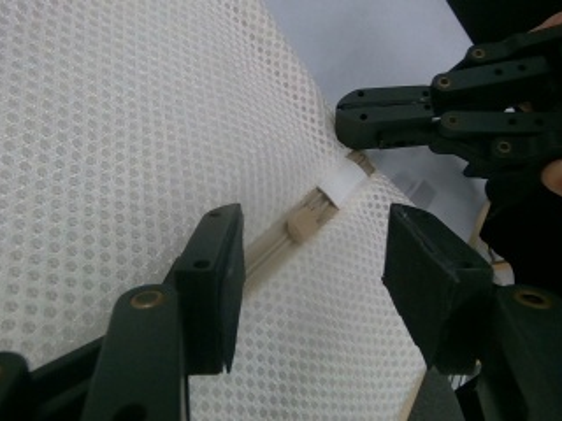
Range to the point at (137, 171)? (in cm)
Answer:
Approximately 12.4 cm
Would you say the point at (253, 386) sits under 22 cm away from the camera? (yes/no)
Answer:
Yes
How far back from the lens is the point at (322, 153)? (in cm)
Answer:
Approximately 16.9 cm
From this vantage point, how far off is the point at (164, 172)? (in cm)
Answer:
Approximately 12.9 cm
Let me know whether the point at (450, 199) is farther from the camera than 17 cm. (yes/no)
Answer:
Yes
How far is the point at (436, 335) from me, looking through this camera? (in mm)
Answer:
Approximately 72 mm
